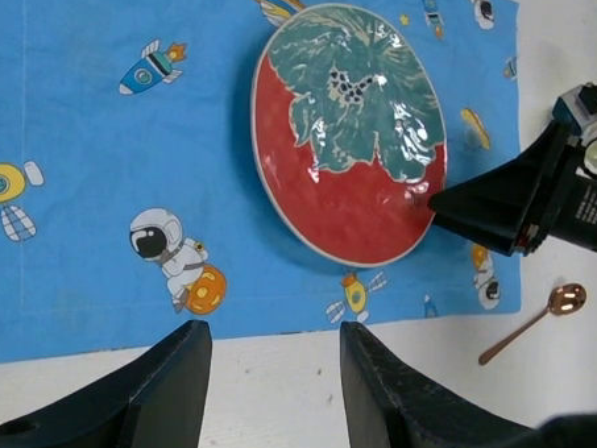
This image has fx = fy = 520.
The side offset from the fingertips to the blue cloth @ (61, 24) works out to 0.133m left.
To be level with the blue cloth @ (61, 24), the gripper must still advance 0.231m.
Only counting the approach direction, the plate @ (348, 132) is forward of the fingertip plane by 0.285m.
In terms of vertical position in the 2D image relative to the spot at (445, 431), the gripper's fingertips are further up.
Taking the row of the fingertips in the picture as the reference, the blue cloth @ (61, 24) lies above it.
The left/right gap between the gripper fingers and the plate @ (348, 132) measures 0.054m right.
